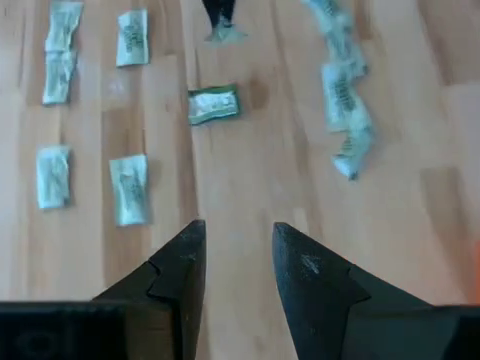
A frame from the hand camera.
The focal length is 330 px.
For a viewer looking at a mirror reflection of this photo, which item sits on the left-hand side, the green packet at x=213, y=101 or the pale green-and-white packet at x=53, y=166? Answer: the green packet
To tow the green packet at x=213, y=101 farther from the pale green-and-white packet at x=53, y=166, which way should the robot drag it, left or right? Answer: right
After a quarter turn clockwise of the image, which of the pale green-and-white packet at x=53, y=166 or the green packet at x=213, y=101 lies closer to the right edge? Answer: the green packet
